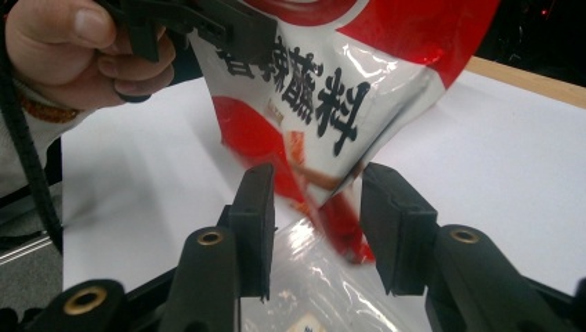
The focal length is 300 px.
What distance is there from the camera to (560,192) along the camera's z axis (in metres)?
0.241

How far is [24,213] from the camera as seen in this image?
4.291 feet

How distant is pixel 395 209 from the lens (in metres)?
0.074

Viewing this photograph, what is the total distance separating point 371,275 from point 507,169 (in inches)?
6.64

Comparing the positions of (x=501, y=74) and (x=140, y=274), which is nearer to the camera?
(x=140, y=274)

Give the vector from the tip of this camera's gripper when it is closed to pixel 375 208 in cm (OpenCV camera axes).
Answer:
(1.5, 0.6, -2.5)

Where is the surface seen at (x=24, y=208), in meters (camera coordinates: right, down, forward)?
(-1.166, 0.185, 1.297)

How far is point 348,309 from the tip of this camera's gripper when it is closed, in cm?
11.7

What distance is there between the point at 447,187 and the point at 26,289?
1370 millimetres

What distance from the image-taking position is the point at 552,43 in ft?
4.897

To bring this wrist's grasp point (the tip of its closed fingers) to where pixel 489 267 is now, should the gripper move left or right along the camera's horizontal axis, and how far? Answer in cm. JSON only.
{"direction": "right", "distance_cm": 2.9}

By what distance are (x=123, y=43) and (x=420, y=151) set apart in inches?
10.36

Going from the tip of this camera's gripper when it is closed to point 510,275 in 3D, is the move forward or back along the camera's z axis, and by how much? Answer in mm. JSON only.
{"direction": "back", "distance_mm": 57}

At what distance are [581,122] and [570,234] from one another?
0.545ft

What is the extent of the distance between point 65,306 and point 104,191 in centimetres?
28.6

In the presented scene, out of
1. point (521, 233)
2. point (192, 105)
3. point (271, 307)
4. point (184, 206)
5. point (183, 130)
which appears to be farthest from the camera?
point (192, 105)

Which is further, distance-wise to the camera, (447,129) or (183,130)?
(183,130)

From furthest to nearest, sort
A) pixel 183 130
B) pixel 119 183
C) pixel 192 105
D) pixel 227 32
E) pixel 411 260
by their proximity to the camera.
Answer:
pixel 192 105 → pixel 183 130 → pixel 119 183 → pixel 227 32 → pixel 411 260

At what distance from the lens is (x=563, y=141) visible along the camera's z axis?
28.7cm

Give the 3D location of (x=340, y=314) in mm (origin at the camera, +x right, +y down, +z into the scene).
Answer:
(30, 93, 187)

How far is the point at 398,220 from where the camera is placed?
0.073 m

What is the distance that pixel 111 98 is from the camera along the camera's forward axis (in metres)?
0.216

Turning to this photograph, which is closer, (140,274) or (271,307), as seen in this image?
(271,307)

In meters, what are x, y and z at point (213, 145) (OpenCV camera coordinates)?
(-0.088, -0.022, 0.337)

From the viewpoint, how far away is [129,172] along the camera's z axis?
316 mm

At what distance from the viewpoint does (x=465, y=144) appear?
0.299 m

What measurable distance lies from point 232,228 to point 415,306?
0.533ft
